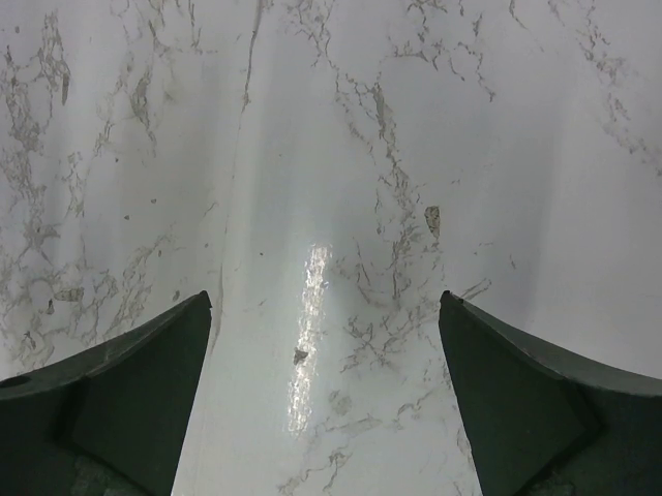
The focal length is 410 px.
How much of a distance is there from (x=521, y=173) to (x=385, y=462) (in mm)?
157

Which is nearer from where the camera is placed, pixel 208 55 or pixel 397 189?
pixel 397 189

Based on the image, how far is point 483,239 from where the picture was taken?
18.8 centimetres

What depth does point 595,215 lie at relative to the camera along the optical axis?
17.3 cm

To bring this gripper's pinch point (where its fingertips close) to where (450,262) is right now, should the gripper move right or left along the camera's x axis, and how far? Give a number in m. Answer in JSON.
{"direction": "right", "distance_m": 0.060}

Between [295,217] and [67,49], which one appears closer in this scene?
[295,217]

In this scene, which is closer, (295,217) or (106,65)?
(295,217)

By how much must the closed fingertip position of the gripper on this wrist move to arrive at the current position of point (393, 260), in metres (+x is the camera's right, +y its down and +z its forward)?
(0.034, -0.015, 0.052)

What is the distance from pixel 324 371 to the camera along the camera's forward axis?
0.21 m

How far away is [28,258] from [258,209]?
181 mm

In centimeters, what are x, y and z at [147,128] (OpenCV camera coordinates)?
(-11.0, -7.3, 24.4)

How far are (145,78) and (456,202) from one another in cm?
19.7

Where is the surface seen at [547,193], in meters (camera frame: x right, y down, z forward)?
(0.097, -0.025, 0.179)

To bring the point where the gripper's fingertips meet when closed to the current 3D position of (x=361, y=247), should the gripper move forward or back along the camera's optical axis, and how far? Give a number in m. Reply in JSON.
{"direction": "forward", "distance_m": 0.057}

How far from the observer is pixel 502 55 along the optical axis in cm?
18.2

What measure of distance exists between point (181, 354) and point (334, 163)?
4.93 inches

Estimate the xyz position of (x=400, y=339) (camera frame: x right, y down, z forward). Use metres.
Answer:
(0.036, 0.045, 0.201)

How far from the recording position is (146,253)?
24.7 centimetres

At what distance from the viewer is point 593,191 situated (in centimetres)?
17.3

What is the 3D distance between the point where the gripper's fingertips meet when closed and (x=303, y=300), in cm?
6.8

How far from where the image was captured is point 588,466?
66mm

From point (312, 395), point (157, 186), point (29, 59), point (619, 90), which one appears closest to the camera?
point (619, 90)

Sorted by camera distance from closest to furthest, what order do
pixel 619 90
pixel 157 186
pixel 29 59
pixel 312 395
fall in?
pixel 619 90 < pixel 312 395 < pixel 157 186 < pixel 29 59

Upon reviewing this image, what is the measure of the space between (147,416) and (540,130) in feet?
0.61

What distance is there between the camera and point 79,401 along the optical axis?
0.07 metres

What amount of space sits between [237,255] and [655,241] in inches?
7.77

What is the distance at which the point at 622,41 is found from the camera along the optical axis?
0.552 ft
